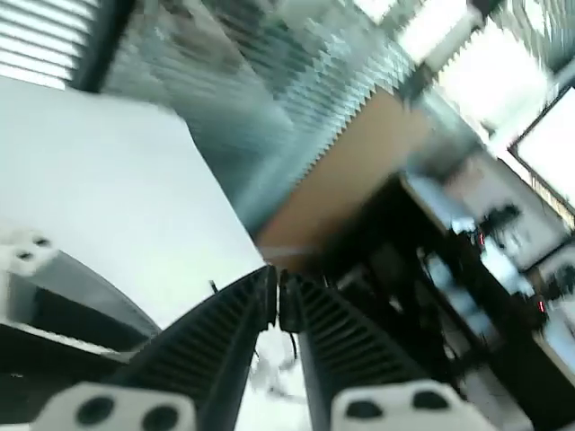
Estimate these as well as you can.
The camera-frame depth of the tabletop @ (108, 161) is 24 in.
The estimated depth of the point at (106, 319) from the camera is 6 in.
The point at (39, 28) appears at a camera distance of 24 in.
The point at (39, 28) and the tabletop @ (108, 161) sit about 9 in from each other.
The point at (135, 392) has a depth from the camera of 3 in.
